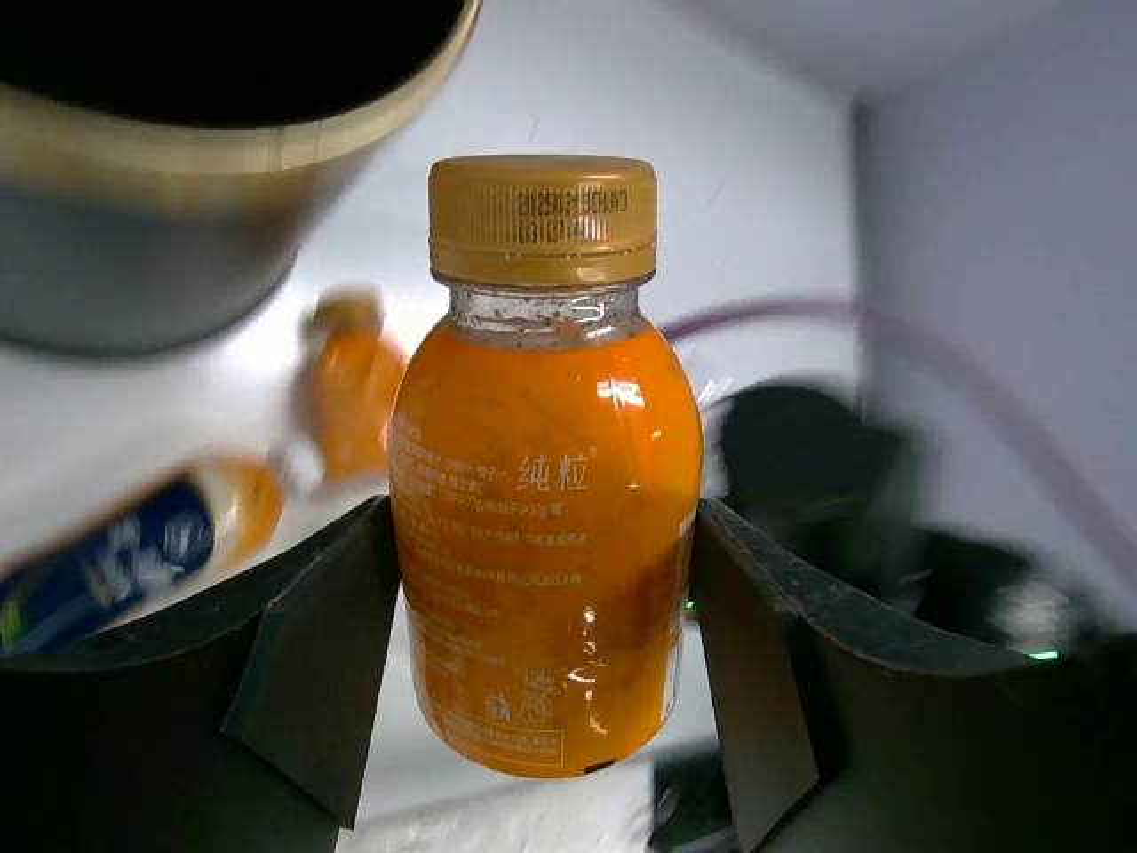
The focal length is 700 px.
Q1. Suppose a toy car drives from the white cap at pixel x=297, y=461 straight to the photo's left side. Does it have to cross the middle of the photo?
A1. No

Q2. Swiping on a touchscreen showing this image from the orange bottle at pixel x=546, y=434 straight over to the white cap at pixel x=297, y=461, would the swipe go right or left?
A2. Left

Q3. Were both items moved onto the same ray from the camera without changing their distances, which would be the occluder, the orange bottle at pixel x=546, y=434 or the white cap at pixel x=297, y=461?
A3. The orange bottle

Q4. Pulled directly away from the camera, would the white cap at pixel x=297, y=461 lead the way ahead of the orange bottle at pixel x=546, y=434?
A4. Yes

